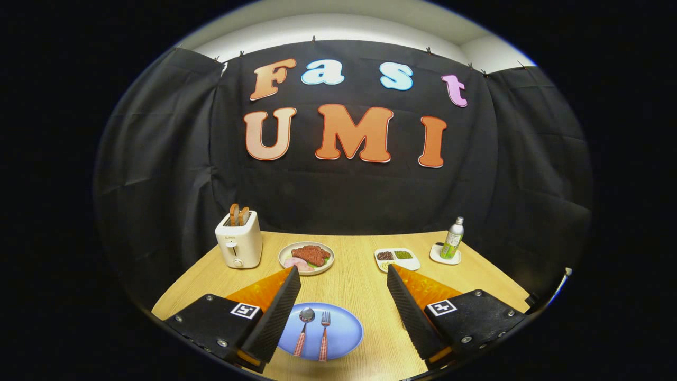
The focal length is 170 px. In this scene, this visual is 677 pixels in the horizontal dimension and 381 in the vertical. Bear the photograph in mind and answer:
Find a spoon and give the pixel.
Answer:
(304, 328)

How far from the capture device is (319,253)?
0.56 m

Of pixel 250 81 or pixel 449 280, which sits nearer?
pixel 449 280

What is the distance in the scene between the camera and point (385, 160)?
0.76m

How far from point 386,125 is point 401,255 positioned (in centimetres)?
63.8

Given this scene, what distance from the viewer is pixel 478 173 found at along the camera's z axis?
772mm

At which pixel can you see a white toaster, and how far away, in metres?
[239,243], 0.425 metres

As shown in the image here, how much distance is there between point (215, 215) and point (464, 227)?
1.50 m

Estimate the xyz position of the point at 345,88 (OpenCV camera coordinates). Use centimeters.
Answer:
(1.3, -60.1, 67.7)

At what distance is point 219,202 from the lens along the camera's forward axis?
2.694 feet

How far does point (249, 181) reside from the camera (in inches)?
31.76

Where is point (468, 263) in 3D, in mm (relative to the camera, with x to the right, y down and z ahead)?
(472, 285, 479)

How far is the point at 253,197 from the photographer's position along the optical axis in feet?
2.72

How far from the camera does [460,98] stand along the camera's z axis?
2.159 ft

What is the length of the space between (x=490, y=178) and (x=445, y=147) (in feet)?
1.35

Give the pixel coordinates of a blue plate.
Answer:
(344, 330)

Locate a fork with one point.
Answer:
(323, 344)

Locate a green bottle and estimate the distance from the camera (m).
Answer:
(453, 239), 0.503 m

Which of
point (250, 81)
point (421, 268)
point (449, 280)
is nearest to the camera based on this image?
point (449, 280)

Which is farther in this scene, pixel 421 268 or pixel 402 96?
pixel 402 96

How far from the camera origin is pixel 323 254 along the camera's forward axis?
0.56 m

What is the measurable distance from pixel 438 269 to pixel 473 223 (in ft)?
2.01
